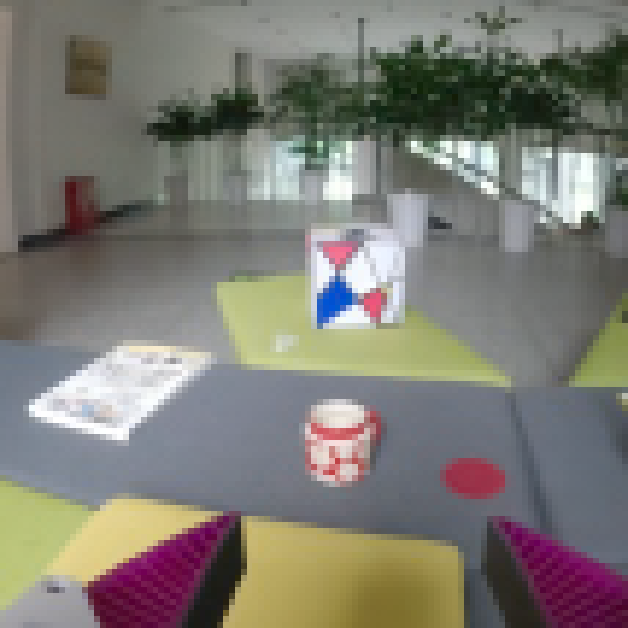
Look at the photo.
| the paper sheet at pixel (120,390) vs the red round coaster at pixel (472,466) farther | the paper sheet |
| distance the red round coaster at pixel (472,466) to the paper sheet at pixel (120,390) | 0.66 metres |
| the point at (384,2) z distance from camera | 6.18 metres |
